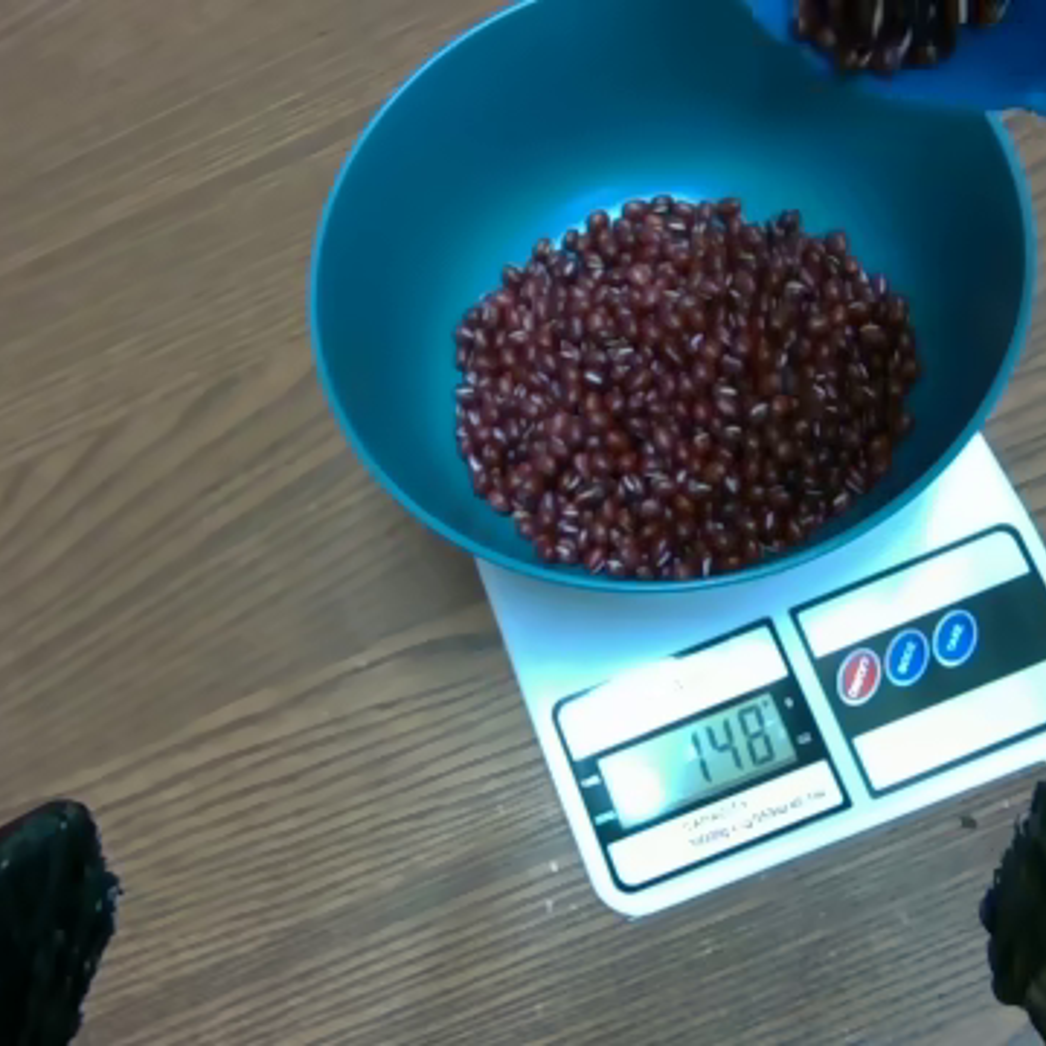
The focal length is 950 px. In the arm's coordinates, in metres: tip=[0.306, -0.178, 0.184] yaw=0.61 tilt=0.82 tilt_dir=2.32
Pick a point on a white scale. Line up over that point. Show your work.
White scale: at (771, 710)
Where the gripper would land: (655, 872)
Error right in the picture: about 0.033 m
Error up in the picture: about 0.043 m
Picture right, in the arm's axes = (cos(yaw), sin(yaw)) = (cos(0.61), sin(0.61)) = (0.820, 0.573)
Picture up, in the arm's axes = (-sin(yaw), cos(yaw)) = (-0.573, 0.820)
Move = error right * picture right + error up * picture up = 0.033 * (0.820, 0.573) + 0.043 * (-0.573, 0.820) = (0.002, 0.054) m
New position = tip + move = (0.306, -0.178) + (0.002, 0.054) = (0.308, -0.124) m
Distance to move = sqrt(0.002^2 + 0.054^2) = 0.054 m
Lined up before moving (within 0.02 m)? 0.054 >= 0.02, so no
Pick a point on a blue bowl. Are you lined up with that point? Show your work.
Blue bowl: at (597, 103)
Where the gripper would land: (655, 872)
Error right in the picture: about -0.009 m
Error up in the picture: about 0.210 m
Picture right, in the arm's axes = (cos(yaw), sin(yaw)) = (cos(0.61), sin(0.61)) = (0.820, 0.573)
Picture up, in the arm's axes = (-sin(yaw), cos(yaw)) = (-0.573, 0.820)
Move = error right * picture right + error up * picture up = -0.009 * (0.820, 0.573) + 0.210 * (-0.573, 0.820) = (-0.128, 0.167) m
New position = tip + move = (0.306, -0.178) + (-0.128, 0.167) = (0.178, -0.011) m
Distance to move = sqrt((-0.128)^2 + 0.167^2) = 0.210 m
Lined up (within 0.02 m)? 0.210 >= 0.02, so no
